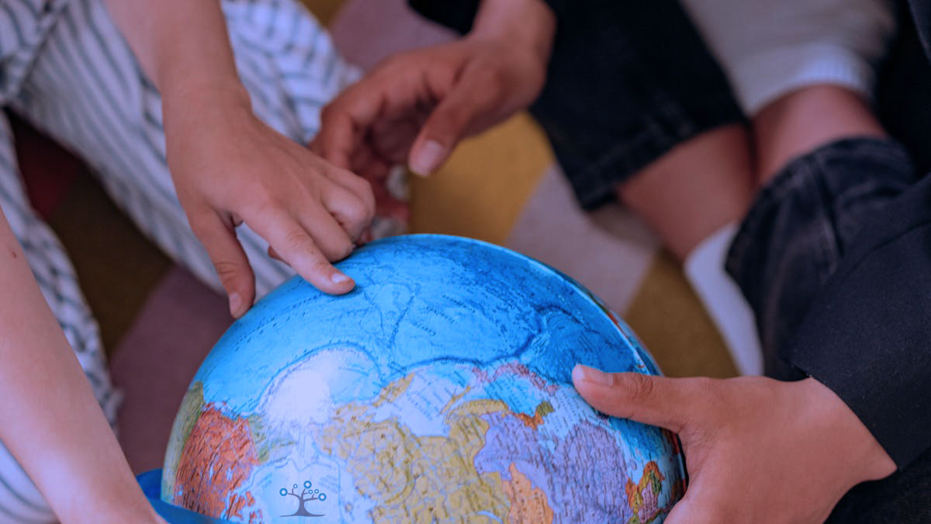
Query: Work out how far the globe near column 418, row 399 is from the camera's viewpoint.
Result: About 70.2cm
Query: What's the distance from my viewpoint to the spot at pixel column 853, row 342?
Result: About 83.4cm
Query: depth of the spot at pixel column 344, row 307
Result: About 74.6cm
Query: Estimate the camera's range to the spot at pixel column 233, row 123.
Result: About 84.1cm
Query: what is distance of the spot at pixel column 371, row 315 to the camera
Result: About 73.6cm
